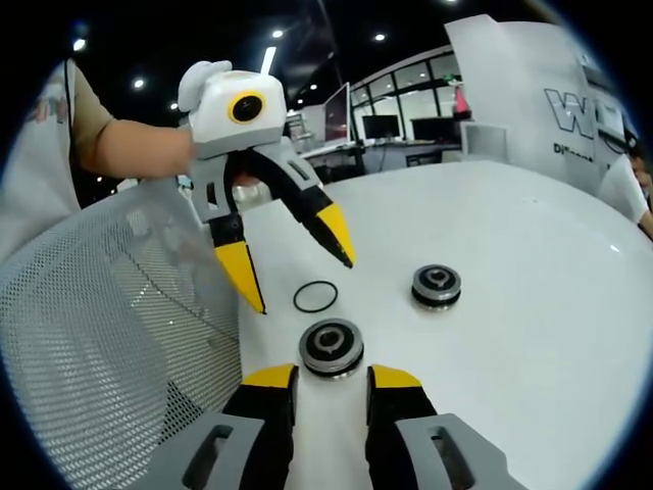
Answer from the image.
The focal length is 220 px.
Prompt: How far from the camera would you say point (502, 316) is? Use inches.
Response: Looks like 5.0in.

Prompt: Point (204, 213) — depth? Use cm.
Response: Point (204, 213) sits about 12.7cm away.

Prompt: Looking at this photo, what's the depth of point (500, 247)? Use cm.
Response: It's 20.3cm away.

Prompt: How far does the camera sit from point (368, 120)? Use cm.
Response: The depth is 213.1cm.

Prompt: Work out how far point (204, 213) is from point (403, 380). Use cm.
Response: Straight line: 15.0cm.

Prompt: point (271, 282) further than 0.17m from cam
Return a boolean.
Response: true

